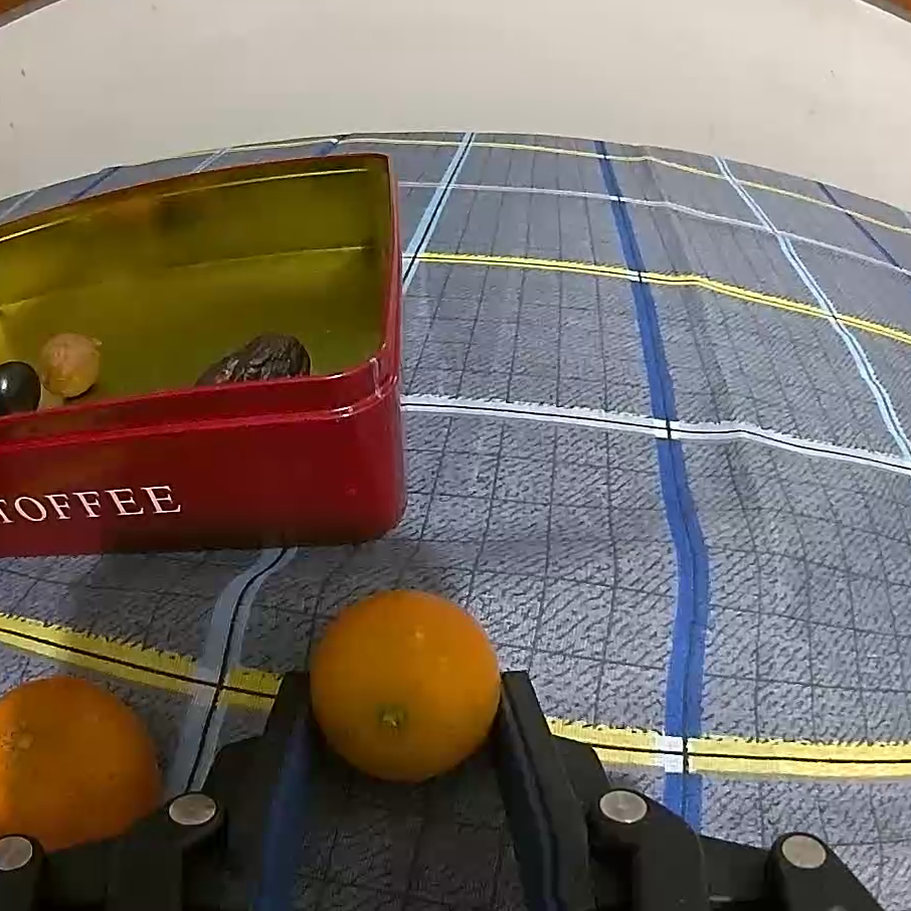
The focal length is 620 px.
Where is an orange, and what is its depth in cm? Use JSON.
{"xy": [405, 684], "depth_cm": 9.7}
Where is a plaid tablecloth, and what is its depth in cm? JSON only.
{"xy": [810, 556], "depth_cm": 14.8}
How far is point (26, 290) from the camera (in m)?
0.269
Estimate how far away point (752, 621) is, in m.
0.137
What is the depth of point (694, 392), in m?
0.196
